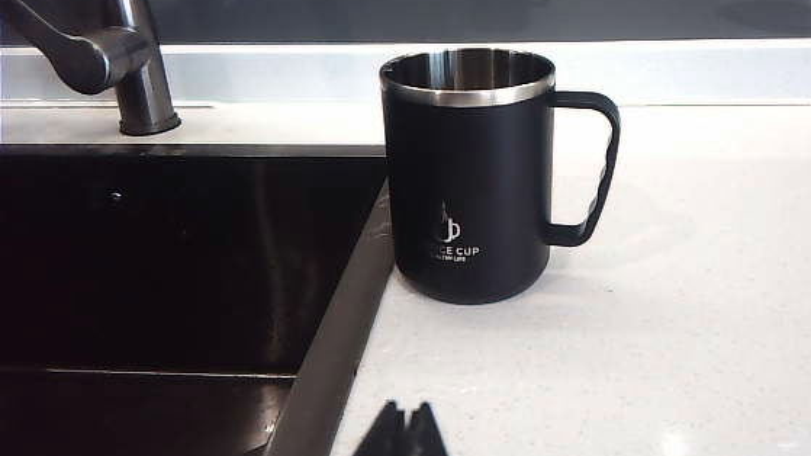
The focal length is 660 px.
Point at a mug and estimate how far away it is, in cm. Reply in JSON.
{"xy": [467, 177], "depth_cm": 29.2}
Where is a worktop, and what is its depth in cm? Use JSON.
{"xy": [697, 323], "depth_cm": 30.7}
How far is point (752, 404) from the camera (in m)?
0.259
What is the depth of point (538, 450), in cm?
24.0
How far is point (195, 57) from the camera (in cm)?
61.1
